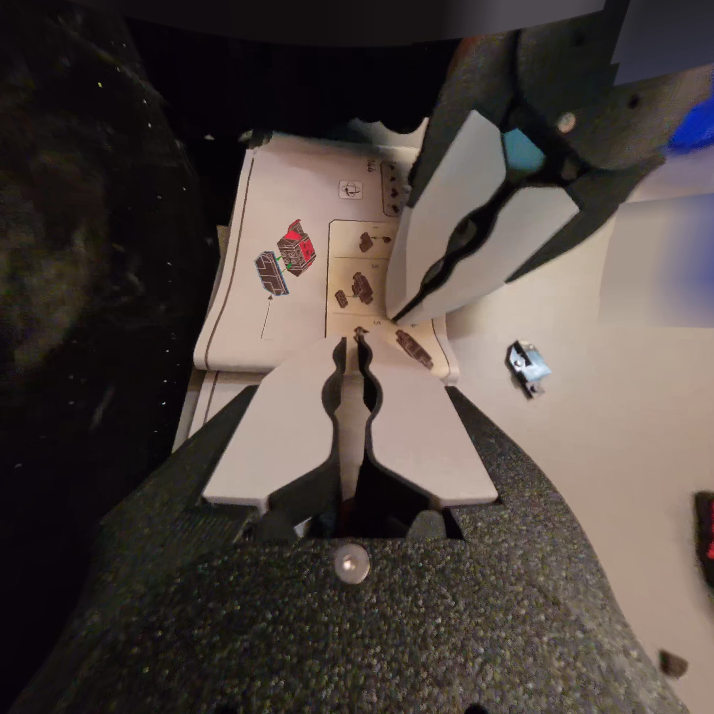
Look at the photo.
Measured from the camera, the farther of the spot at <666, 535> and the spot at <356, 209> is the spot at <356, 209>.
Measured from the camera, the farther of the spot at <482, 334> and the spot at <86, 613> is the spot at <482, 334>.
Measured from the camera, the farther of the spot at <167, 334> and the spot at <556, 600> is the spot at <167, 334>.
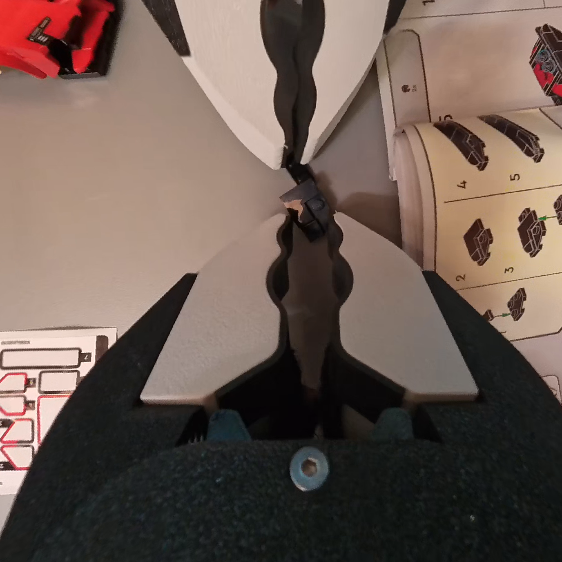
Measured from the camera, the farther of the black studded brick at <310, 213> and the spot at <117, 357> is the black studded brick at <310, 213>.
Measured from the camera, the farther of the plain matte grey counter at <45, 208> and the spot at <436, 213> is the plain matte grey counter at <45, 208>.
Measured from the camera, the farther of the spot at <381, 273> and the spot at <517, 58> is the spot at <517, 58>.
